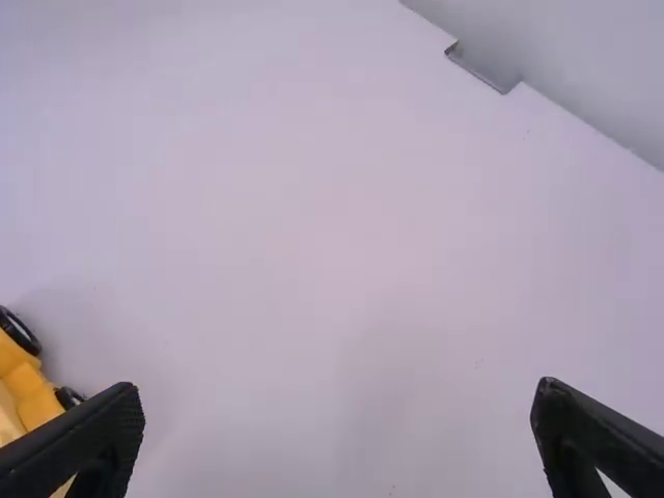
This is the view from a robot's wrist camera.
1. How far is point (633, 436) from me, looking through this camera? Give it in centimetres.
6.5 centimetres
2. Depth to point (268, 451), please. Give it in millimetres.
177 millimetres
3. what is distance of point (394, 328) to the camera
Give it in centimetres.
21.5 centimetres
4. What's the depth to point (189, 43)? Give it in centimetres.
29.7 centimetres
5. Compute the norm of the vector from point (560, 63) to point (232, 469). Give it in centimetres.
38.0 centimetres
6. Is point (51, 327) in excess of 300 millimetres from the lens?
nope
